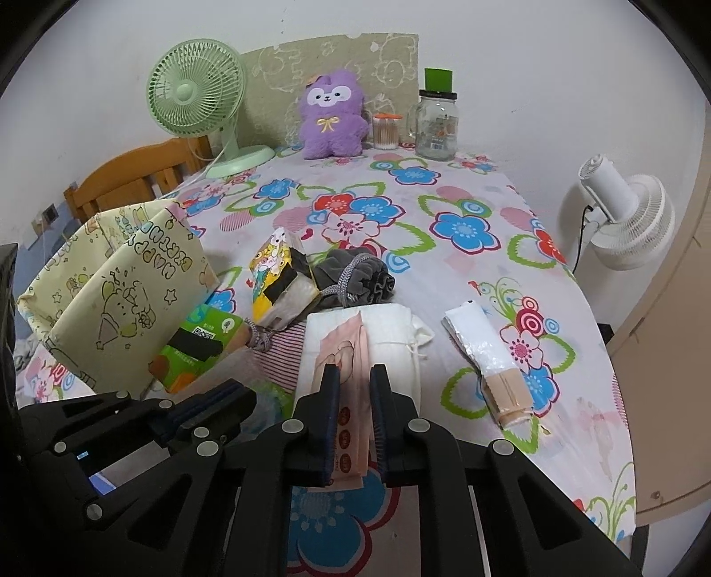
[request] the depth at the white wrapped roll at 485,342 (centimeters)?
[reply] 16.0
[request] How far would I have to move to get from point 131,375 to the white wrapped roll at 485,342 in a straight line (centimeters)?
[reply] 24.8
[request] For this image, determine the depth of point 197,99. Report lengths in centimeters.
[reply] 32.4
[request] Is the flower-patterned bench at 467,231 more distant from the camera than 41 centimetres?
[reply] Nope
[request] I need to know which is nearer the camera, point 190,143 or the white soft tissue pack at 389,340.
[reply] white soft tissue pack at 389,340
